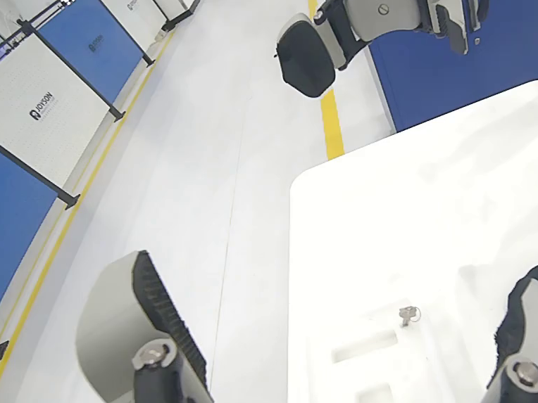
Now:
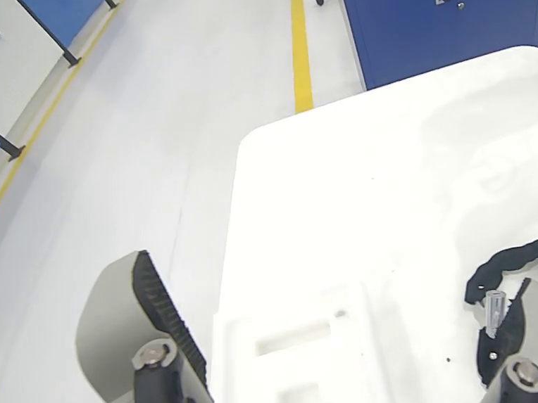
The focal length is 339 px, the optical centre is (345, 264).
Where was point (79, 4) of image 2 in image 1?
[120, 63]
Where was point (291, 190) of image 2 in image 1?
[343, 224]
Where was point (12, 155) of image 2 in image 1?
[68, 203]
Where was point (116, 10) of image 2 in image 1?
[153, 66]
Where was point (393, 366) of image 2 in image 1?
[450, 371]
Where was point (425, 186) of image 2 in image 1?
[463, 213]
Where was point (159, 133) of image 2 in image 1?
[202, 176]
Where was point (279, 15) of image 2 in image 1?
hidden
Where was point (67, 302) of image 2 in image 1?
hidden
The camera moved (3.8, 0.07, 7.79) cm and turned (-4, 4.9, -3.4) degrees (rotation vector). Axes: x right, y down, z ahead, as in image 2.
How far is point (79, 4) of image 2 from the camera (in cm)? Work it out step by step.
In image 1: (120, 63)
Lens distortion: too large to triangulate
Depth by eye ≈ 342.6 cm
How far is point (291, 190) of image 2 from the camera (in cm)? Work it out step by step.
In image 1: (343, 224)
Lens distortion: small
Corrected for the turn = (343, 224) rotated by (4, -4.9, 3.4) degrees = (317, 199)
Disparity in x = 317 − 291 = 26 px
Pixels from centre = 317 − 345 = -28 px
Depth = (focal length × move right − pixels from centre × move ahead) / disparity = (339 × 3.8 − (-28) × 7.79) / 26 = (1288.2 − (-218.12)) / 26 = 1506.32 / 26 = 57.9 cm
